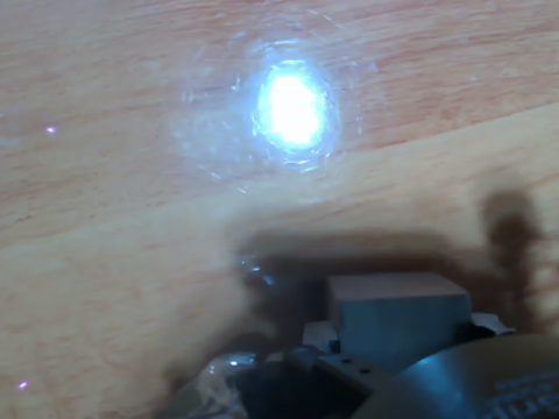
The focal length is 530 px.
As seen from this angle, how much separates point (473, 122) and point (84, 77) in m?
0.172

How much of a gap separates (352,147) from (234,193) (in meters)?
0.057

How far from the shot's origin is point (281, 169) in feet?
0.773

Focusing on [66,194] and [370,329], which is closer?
[370,329]

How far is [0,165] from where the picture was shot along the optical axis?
23.3 cm

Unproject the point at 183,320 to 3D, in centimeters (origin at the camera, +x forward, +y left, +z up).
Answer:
(23.9, 4.3, -5.0)

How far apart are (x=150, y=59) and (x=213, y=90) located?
29mm

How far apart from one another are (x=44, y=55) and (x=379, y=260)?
0.559ft

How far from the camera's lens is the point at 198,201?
0.774 ft

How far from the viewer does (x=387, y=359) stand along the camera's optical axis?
0.563ft

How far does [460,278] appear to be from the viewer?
0.240 meters

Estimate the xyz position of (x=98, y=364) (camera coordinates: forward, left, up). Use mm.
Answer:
(239, 80, -69)

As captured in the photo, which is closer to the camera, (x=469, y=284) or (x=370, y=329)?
(x=370, y=329)

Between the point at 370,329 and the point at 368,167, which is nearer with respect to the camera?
the point at 370,329

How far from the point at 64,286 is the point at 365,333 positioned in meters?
0.138

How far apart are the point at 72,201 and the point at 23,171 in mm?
24

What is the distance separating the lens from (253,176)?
0.236 m

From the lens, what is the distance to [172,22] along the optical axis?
0.759ft

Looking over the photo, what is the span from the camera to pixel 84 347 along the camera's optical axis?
9.40 inches

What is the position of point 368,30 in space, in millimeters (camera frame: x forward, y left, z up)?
(233, -39, 79)

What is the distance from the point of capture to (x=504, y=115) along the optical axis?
0.775ft
